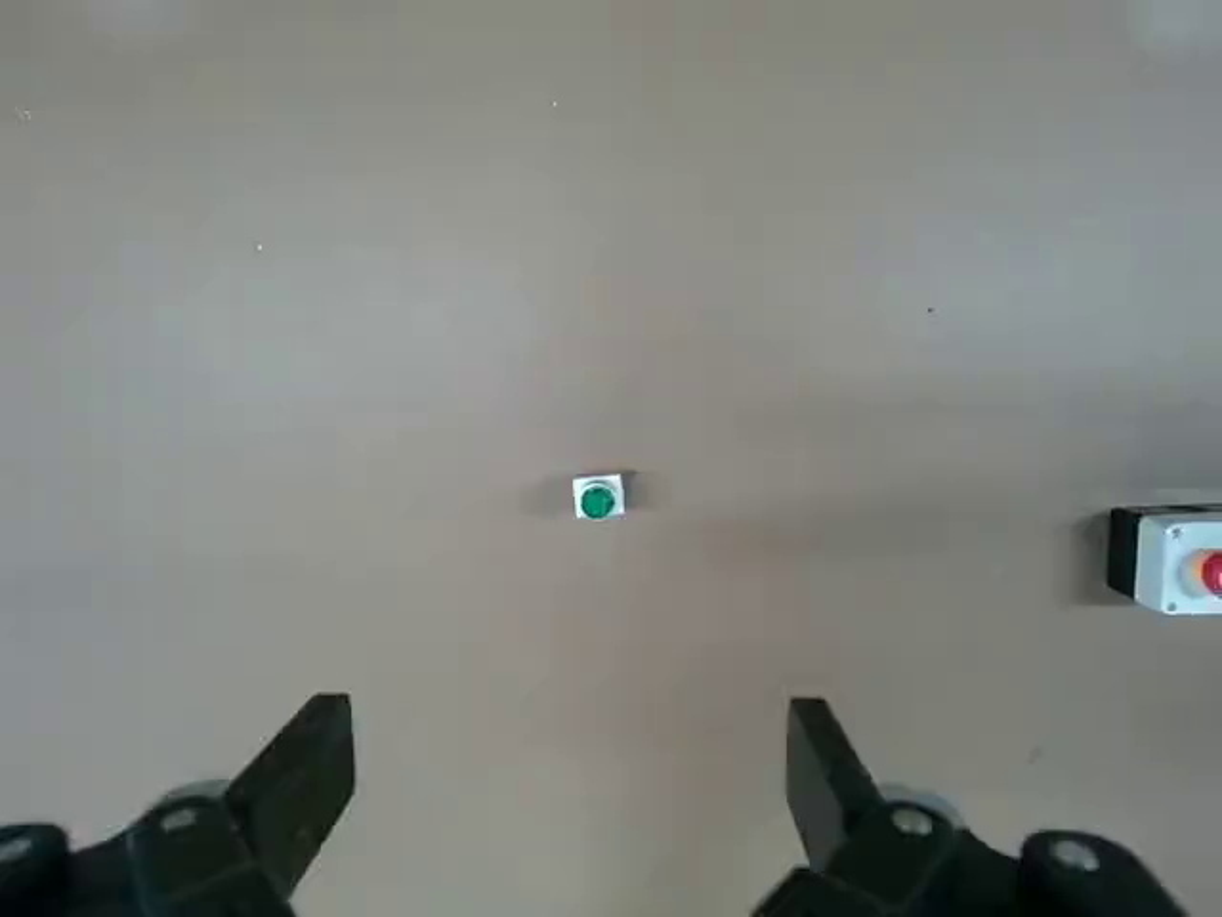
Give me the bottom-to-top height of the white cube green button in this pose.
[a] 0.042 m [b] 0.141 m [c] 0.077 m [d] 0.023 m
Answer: c
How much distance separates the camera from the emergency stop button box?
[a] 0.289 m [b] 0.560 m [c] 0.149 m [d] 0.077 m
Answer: b
